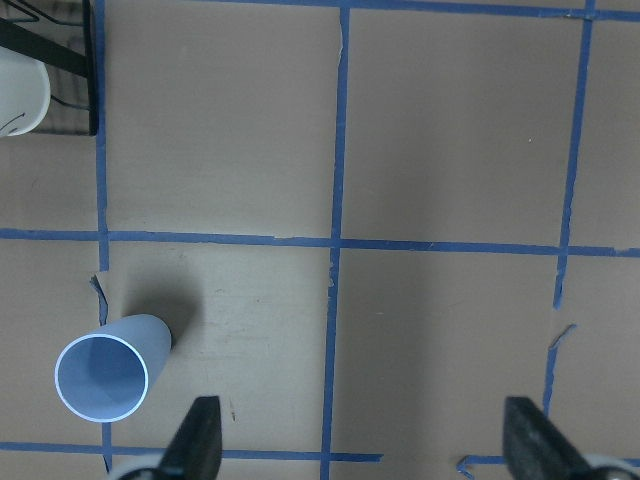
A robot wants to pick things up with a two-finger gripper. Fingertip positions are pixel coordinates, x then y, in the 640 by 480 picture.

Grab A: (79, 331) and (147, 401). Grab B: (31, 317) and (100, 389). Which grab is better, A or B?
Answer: A

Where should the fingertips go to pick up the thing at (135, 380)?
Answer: [[80, 330], [150, 399]]

